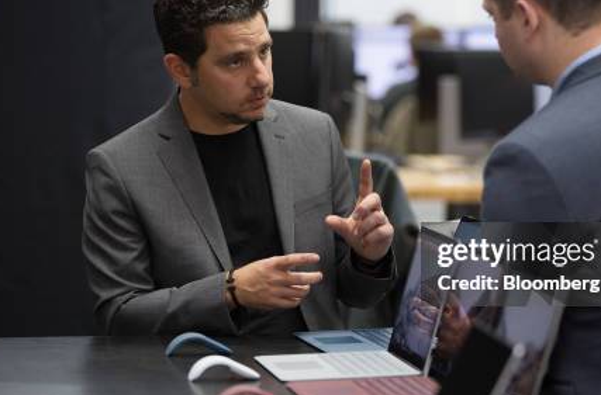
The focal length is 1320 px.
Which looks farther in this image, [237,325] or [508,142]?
[237,325]

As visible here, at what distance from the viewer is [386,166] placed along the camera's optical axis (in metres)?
3.29

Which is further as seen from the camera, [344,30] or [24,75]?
[344,30]

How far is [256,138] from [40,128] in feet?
3.13

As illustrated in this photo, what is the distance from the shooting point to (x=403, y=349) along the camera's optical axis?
2.00 metres

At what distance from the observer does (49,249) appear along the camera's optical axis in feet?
11.5

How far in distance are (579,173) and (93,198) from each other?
103 cm

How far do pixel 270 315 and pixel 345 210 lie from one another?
0.30m

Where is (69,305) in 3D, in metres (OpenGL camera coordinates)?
(-0.61, -0.29, -3.52)

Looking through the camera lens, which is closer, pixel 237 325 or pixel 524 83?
pixel 237 325

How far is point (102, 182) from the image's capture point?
258 centimetres

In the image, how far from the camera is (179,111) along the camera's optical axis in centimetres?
267

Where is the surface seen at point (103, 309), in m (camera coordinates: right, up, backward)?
(-0.38, -0.21, -2.53)

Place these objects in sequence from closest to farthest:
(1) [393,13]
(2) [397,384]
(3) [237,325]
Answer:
(2) [397,384] → (3) [237,325] → (1) [393,13]

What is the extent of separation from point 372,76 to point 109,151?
17.4 ft

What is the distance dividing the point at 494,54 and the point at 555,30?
4310mm

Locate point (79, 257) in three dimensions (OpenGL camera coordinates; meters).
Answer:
(-0.58, -0.16, -3.51)

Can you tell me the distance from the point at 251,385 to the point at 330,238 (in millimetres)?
925

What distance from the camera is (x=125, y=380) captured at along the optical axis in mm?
1903

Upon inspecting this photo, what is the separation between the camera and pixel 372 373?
1.90 meters

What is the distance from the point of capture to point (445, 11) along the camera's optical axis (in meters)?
9.93

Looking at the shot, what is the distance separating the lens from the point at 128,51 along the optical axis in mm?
3452

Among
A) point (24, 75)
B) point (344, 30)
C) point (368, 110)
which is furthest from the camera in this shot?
point (368, 110)
